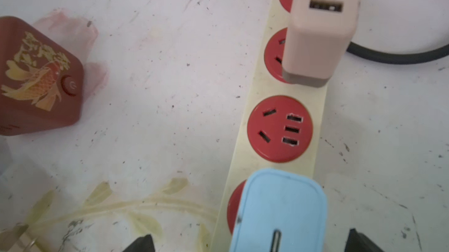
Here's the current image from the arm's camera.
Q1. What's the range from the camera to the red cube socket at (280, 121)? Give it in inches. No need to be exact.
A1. 5in

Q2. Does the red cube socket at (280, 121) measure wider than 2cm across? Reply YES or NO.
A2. YES

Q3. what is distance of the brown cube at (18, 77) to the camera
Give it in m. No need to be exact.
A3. 0.13m

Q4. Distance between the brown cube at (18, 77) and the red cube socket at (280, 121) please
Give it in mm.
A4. 160mm

